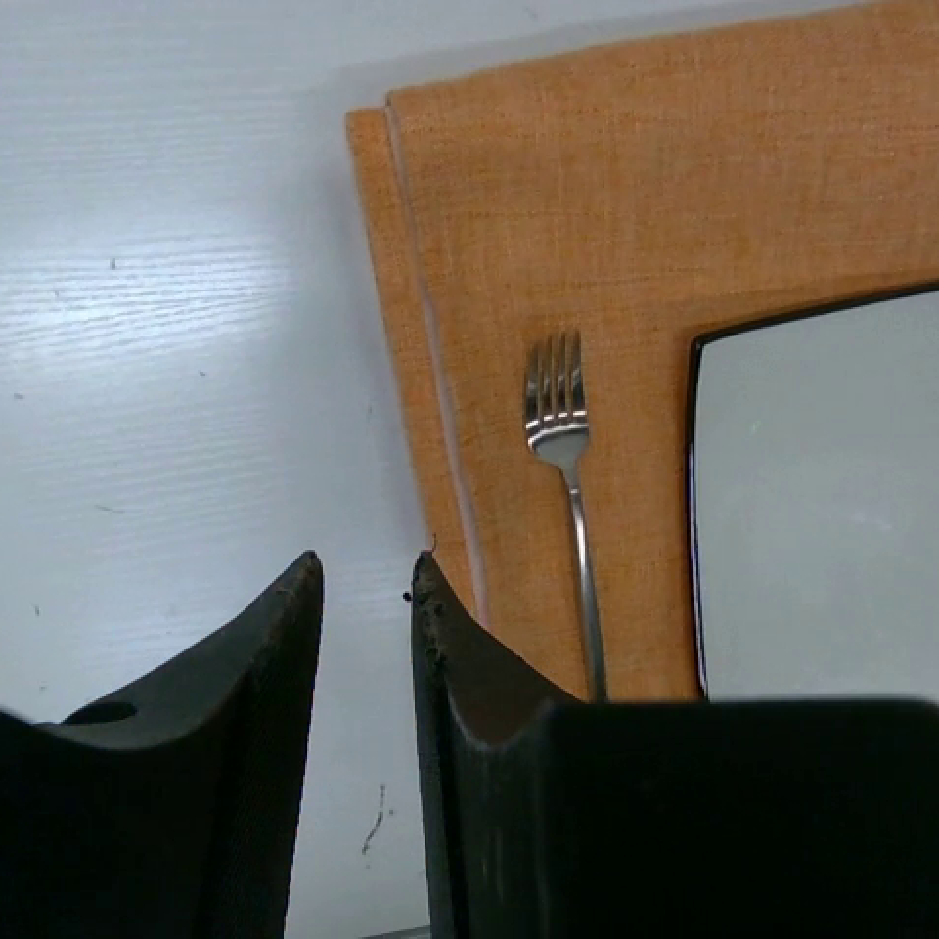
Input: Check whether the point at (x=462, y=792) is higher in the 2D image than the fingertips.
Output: no
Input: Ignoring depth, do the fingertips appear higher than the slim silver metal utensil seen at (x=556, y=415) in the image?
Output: no
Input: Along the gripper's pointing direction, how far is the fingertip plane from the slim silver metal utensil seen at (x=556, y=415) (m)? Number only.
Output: 0.140
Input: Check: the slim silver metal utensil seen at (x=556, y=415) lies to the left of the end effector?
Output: no
